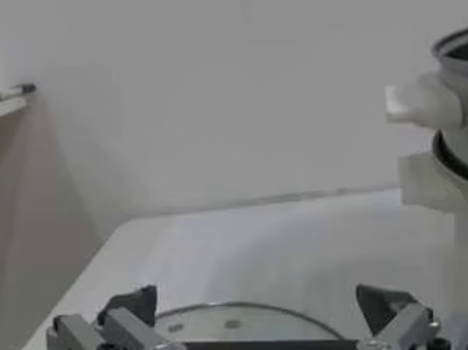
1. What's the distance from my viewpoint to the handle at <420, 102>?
Around 31.9 centimetres.
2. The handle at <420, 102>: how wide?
Around 4.8 centimetres.
